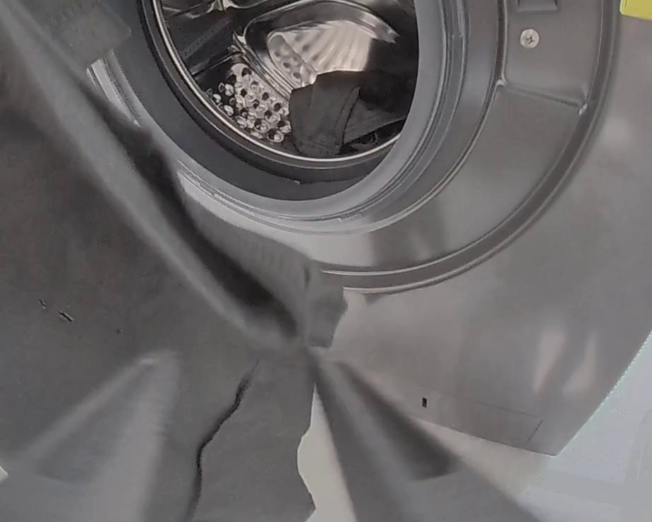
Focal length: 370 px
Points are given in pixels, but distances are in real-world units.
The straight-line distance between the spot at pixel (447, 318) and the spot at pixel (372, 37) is 0.351 m.
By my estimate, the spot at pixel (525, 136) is 0.174 m from the camera.
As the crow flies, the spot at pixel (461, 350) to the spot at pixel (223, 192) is 0.257 m.
